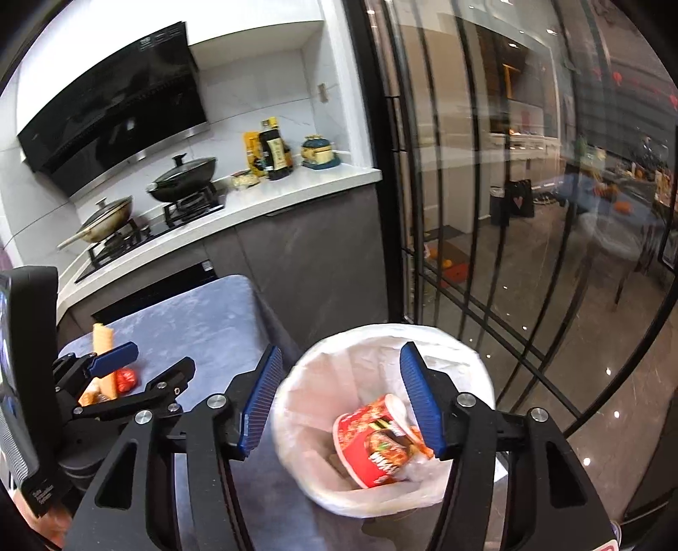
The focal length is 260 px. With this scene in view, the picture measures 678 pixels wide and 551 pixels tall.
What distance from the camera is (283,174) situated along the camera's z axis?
103.0 cm

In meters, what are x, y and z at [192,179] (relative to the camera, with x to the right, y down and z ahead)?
(-0.556, -0.395, 0.818)

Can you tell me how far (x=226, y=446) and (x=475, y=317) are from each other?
0.80m

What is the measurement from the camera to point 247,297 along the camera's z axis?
48.3cm

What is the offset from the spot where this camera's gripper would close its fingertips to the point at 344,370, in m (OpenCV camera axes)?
(0.004, 0.092, 0.253)

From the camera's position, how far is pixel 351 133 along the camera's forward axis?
85.4 centimetres

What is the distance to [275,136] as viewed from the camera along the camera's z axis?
93.0cm

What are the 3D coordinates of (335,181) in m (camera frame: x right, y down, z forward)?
(-0.016, -0.345, 0.828)

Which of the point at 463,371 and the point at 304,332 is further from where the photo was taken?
the point at 304,332

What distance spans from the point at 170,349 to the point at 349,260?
74.5 cm

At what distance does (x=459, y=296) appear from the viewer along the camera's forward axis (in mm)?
773

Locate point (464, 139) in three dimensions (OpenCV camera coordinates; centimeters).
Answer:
(29.4, -34.7, 50.5)

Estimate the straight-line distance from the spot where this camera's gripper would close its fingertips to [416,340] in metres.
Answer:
0.23

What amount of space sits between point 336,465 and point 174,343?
0.34m

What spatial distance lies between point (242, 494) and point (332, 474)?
0.12 metres

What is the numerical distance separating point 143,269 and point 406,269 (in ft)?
3.45

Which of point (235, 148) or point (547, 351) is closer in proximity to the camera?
point (547, 351)

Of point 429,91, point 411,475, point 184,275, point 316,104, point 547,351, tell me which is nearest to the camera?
point 411,475

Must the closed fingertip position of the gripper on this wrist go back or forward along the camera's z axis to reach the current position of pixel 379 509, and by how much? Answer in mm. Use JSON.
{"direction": "forward", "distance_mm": 51}

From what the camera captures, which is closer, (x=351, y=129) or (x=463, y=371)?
(x=463, y=371)

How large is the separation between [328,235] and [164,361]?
0.69m

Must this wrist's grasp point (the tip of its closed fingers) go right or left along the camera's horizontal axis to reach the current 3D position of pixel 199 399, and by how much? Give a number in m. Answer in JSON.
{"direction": "left", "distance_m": 0.195}

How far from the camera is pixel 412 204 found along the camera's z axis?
0.79 meters

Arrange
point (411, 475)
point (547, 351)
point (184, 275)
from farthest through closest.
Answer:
point (184, 275) > point (547, 351) > point (411, 475)

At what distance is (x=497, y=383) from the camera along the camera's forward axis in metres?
0.70

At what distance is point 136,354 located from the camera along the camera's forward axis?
180mm

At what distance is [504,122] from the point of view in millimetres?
376
